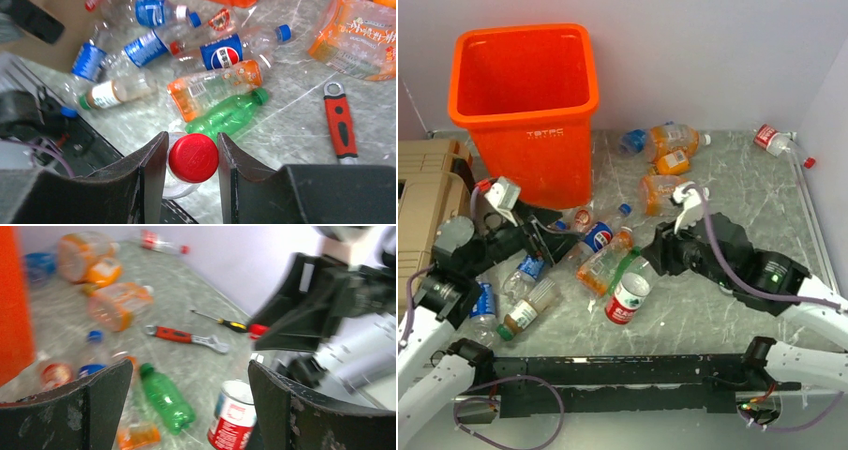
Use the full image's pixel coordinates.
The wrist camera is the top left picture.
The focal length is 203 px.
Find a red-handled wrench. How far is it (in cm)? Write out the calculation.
Position in the image: (339, 122)
Opposite edges: (332, 81), (346, 157)
Size in pixels = √((346 − 332)² + (157 − 81)²) = 77 px
True size ≈ 13.4 cm
Distance from the camera = focal length × true size / size in pixels = 203 × 13.4 / 77 = 35.3 cm
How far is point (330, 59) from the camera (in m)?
0.34
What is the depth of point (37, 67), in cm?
56.2
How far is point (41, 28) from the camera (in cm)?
39.0
